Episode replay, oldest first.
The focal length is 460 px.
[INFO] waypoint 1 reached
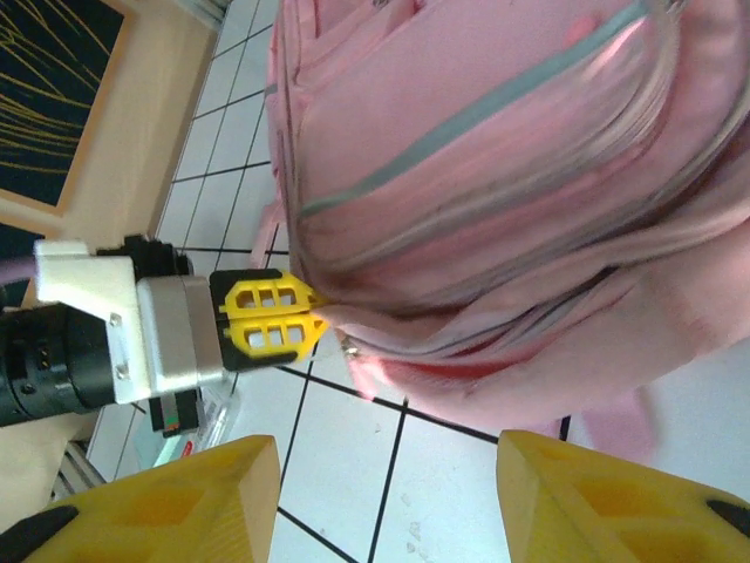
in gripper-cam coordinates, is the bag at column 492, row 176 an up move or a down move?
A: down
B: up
B

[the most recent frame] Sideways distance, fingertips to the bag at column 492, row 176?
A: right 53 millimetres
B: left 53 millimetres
A

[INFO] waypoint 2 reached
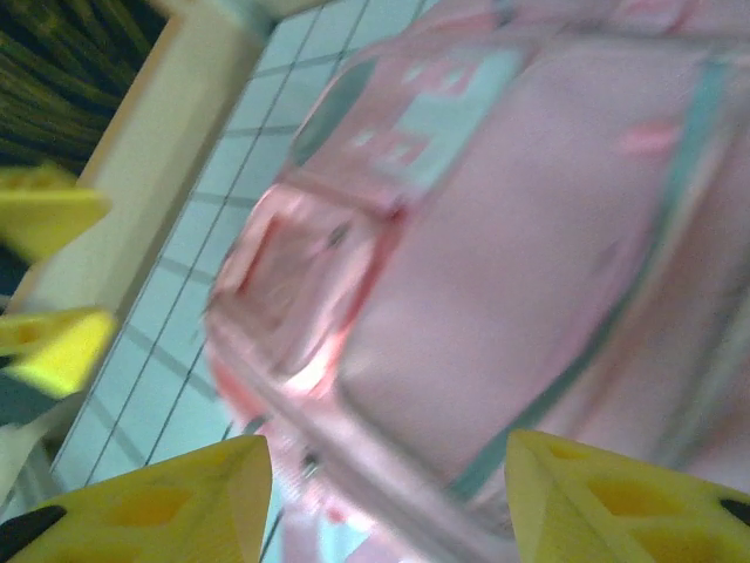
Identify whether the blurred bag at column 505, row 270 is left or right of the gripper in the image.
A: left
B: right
B

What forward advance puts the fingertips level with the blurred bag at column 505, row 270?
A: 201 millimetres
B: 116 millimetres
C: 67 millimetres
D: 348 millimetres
B

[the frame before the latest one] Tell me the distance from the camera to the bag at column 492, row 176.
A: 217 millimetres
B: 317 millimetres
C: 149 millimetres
A

